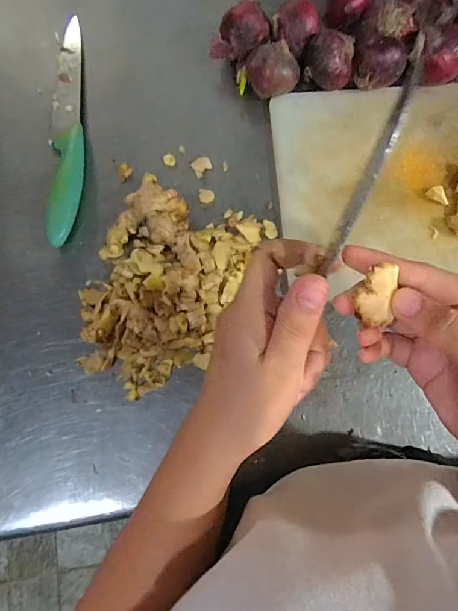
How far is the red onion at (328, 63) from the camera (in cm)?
43.9
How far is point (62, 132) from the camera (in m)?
0.426
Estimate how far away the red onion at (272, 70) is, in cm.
43.6
